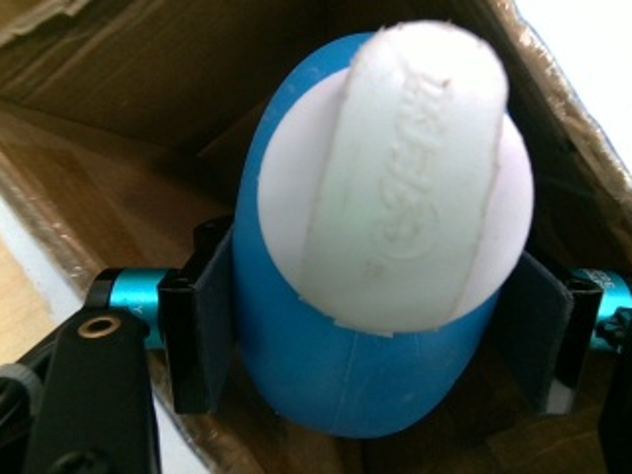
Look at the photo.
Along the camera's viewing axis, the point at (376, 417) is 3.5 inches out.
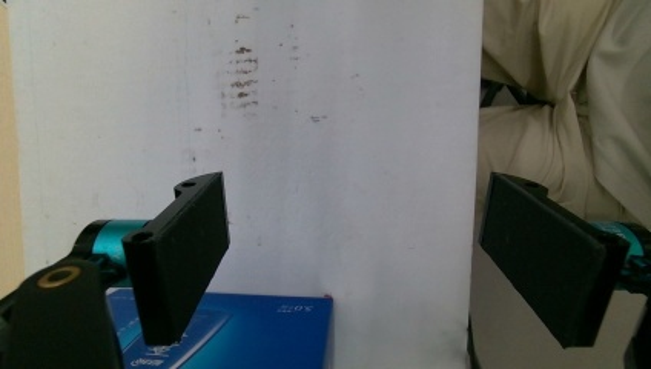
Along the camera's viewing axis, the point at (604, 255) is 2.5 inches out.
